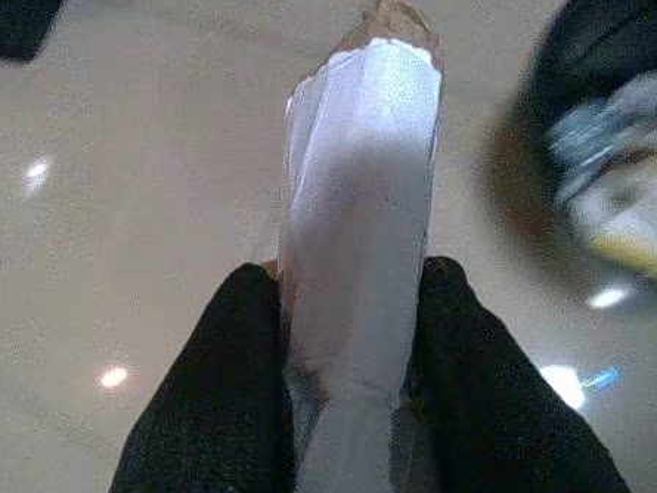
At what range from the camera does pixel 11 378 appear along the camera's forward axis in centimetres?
76.0

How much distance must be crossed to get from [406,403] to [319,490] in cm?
1.4

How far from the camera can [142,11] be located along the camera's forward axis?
799mm

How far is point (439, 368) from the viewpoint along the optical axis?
6.9cm

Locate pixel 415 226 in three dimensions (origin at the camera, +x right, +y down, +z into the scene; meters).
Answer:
(0.012, -0.003, 0.082)

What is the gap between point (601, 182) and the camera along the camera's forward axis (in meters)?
0.446

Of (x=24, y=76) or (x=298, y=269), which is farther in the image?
(x=24, y=76)

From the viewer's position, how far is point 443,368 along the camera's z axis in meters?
0.068

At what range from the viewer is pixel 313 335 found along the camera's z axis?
0.073 metres

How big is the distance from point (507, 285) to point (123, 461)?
0.579m

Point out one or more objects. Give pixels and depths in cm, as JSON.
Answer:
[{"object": "flattened white wrapper", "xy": [359, 188], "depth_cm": 8.0}]

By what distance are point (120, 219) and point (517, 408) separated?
753 mm

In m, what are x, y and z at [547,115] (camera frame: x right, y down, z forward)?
(0.147, -0.088, 0.413)

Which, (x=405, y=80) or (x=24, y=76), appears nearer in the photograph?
(x=405, y=80)

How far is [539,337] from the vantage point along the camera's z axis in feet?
1.943

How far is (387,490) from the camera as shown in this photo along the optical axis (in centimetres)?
6.2

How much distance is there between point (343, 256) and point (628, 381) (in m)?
0.576

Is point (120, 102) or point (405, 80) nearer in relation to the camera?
point (405, 80)
